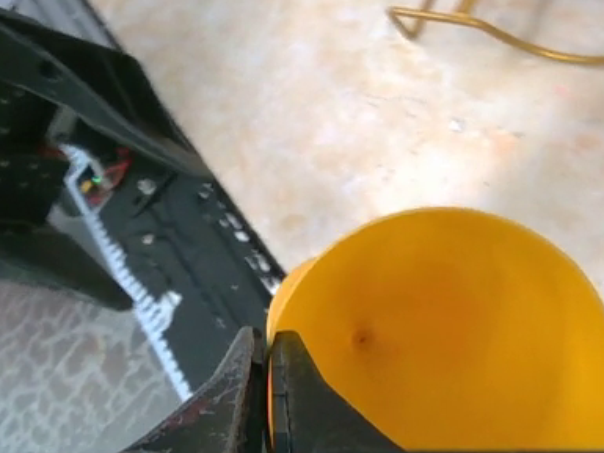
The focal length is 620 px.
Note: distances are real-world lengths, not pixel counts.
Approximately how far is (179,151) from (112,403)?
32.9 cm

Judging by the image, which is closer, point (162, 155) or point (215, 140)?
point (162, 155)

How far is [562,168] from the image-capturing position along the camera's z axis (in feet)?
1.261

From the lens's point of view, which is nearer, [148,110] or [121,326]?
[148,110]

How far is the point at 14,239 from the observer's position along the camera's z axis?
298 mm

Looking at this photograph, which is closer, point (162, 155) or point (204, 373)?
point (162, 155)

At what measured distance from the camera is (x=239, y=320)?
0.484m

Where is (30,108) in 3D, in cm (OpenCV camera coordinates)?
(-12.6, -5.5, 28.4)

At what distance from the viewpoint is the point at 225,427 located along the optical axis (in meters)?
0.082

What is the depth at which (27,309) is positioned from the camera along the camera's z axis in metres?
0.619

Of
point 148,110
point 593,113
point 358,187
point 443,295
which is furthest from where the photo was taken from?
point 358,187

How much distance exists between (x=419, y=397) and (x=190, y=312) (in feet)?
1.171

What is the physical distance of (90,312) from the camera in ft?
1.873

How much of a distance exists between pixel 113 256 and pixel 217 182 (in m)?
0.129

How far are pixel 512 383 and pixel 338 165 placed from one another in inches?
12.58

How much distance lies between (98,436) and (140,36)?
1.292 ft

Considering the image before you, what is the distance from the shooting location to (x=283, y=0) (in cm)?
53.8

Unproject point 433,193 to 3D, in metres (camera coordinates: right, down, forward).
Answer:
(0.090, -0.022, 0.425)

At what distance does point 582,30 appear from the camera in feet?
1.302

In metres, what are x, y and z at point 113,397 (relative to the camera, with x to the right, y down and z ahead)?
(-0.166, 0.150, 0.531)

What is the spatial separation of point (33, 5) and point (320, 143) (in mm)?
485

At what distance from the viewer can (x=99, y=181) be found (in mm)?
607

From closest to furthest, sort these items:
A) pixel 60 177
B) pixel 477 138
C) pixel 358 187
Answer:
pixel 60 177
pixel 477 138
pixel 358 187
